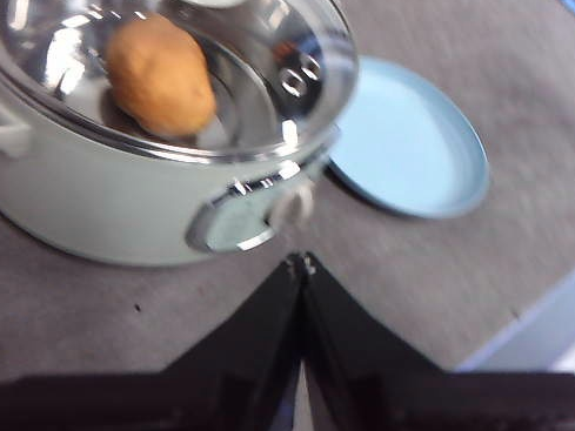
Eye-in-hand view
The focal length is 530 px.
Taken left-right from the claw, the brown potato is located 9.1 cm to the left.
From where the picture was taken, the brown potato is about 33.9 cm away.
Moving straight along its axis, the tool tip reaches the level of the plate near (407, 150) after 39.6 cm.
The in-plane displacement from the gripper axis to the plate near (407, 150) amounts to 10.9 cm to the right and 10.6 cm down.
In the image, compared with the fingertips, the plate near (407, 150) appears higher.
